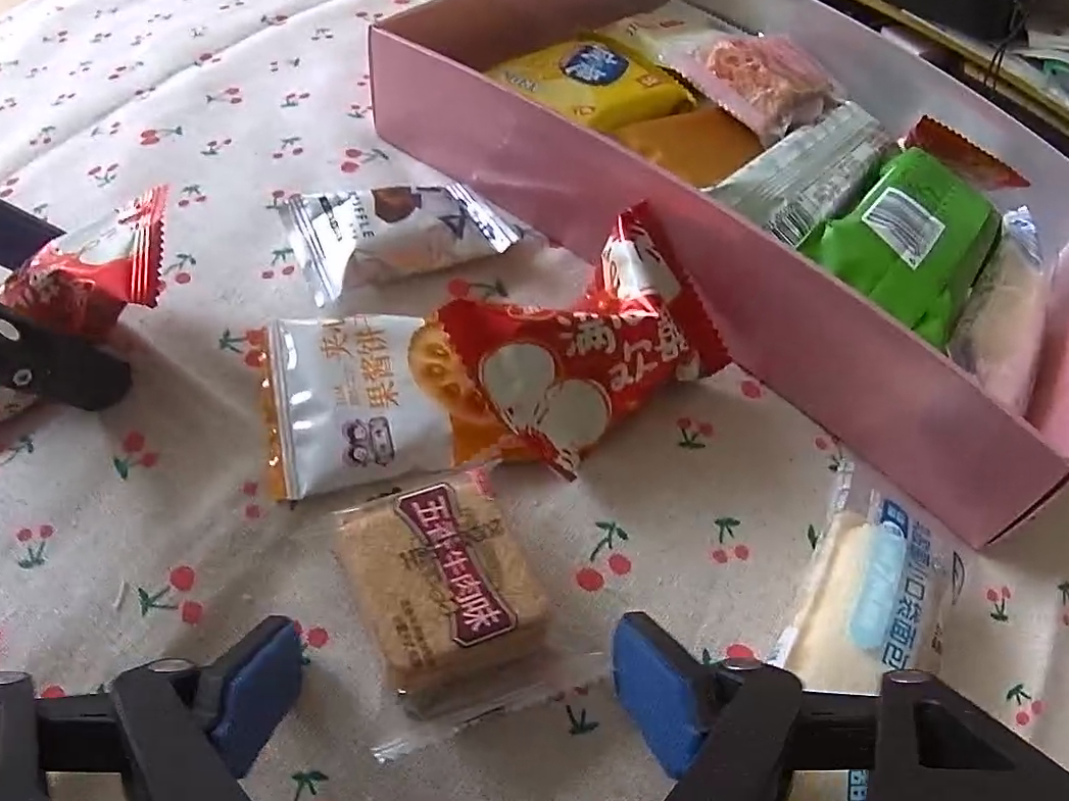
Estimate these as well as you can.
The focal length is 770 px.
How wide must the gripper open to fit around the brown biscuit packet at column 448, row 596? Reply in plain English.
My estimate is 3.5 centimetres.
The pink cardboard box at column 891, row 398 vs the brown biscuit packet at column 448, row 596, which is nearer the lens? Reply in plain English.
I'd say the brown biscuit packet.
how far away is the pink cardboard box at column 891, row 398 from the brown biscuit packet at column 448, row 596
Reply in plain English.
About 12.6 centimetres apart.
